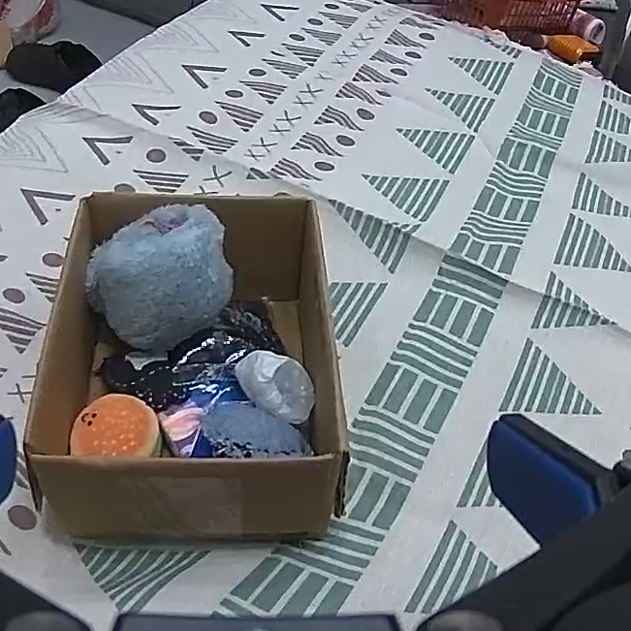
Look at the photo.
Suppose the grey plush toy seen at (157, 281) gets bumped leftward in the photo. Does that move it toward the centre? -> no
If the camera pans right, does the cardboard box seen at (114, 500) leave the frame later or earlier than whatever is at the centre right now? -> earlier
